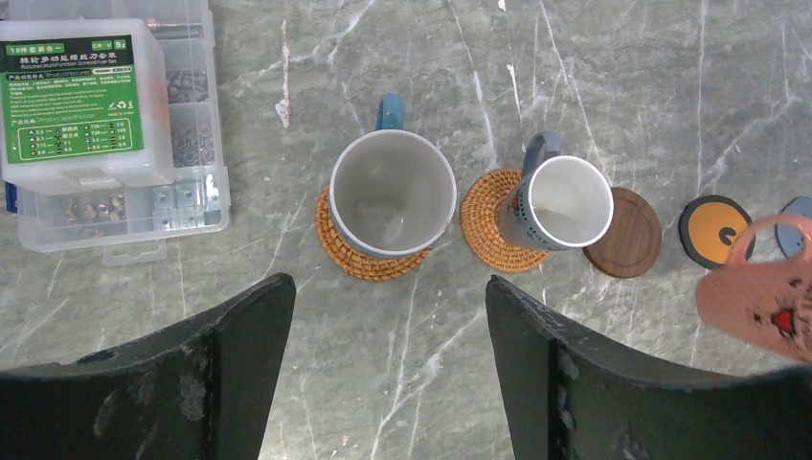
what sideways move puts the gripper in line with the blue handle at x=545, y=143? -> 0.116 meters right
Tell me the sideways offset of the small cup at x=556, y=210 relative to the end effector. -> 0.134 meters right
How far laterally do the gripper fingers have to travel to be aligned with the tan coaster at x=506, y=258? -> 0.098 meters right
Distance from the jaw tips to the tan coaster at x=506, y=258 along the approach axis? -> 0.142 meters
Report the distance the small cup at x=556, y=210 lies ahead of the fingertips along the gripper's heading. -> 0.158 meters
What is the forward (approach-axis) distance from the jaw tips to the blue handle at x=545, y=143? -> 0.182 meters
